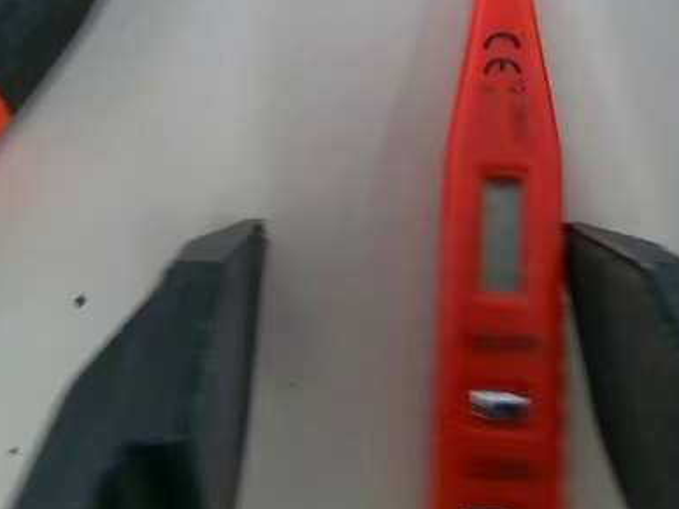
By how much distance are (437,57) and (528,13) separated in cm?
1.5

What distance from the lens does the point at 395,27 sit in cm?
10.8

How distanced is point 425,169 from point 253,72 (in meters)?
0.031

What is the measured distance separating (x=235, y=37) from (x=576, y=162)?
5.6 centimetres

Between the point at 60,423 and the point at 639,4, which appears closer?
the point at 60,423

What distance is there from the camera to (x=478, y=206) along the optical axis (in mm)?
95

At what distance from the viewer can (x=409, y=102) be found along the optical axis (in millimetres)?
104

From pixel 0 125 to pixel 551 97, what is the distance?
81mm

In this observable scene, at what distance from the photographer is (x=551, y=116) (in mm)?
98

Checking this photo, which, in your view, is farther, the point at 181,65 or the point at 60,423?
the point at 181,65

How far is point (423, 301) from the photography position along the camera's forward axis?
9.7cm

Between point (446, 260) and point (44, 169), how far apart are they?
59 mm

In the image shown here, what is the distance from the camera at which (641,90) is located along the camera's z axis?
10.4 centimetres

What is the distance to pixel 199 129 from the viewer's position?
0.341 feet

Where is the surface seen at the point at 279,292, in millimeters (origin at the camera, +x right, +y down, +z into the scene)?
(-8, 5, 98)

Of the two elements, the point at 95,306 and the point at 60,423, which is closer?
the point at 60,423

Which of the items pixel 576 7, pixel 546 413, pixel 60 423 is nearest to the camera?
pixel 60 423

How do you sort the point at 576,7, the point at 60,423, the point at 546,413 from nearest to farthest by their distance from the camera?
the point at 60,423, the point at 546,413, the point at 576,7

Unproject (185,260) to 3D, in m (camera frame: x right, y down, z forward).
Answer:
(-0.019, 0.001, 0.087)

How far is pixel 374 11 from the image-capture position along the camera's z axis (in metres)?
0.109

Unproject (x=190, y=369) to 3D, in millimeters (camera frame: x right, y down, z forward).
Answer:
(-14, 11, 67)

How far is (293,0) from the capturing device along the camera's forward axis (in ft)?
0.360
